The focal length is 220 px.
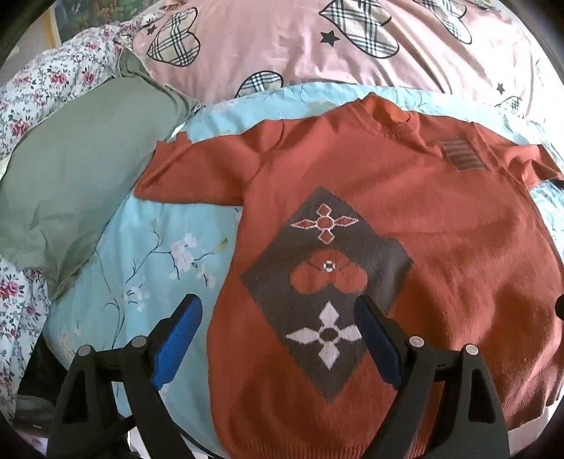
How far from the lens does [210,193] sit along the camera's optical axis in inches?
12.50

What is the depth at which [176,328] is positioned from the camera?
81 millimetres

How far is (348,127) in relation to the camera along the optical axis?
337 millimetres

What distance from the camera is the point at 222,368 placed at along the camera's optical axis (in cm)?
15.9

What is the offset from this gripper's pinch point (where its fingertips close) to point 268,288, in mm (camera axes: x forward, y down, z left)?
(65, 12, 8)

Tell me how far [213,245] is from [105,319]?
193 millimetres

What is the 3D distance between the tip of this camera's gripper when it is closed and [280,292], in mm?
62

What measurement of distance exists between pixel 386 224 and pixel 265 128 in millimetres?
268

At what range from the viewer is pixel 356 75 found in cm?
41.2

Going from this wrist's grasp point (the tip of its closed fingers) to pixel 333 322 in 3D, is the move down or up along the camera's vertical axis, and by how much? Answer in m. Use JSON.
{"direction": "down", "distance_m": 0.038}

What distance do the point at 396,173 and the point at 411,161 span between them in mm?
59

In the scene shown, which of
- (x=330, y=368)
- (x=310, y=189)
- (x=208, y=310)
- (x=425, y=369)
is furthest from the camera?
(x=310, y=189)

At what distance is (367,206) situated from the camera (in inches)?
9.60

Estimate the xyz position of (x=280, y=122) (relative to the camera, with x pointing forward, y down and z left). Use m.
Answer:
(0.364, -0.213, -0.005)

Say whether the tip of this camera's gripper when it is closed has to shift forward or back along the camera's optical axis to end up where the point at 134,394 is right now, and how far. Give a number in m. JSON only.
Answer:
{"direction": "back", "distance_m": 0.089}

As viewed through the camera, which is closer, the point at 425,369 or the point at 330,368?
the point at 425,369

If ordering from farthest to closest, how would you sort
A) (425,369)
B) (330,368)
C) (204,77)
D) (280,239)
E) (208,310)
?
(204,77), (280,239), (208,310), (330,368), (425,369)

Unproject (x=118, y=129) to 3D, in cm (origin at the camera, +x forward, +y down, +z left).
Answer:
(33.3, -23.2, 34.3)

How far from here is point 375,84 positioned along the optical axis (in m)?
0.42

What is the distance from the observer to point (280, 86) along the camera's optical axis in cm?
48.2

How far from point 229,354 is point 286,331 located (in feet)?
0.18

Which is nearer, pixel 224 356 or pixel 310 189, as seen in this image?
pixel 224 356

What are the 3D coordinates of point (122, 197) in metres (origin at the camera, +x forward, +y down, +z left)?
(0.361, -0.081, 0.321)

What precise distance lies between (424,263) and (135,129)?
573mm

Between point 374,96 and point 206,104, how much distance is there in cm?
46.3

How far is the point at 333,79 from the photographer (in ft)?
1.41
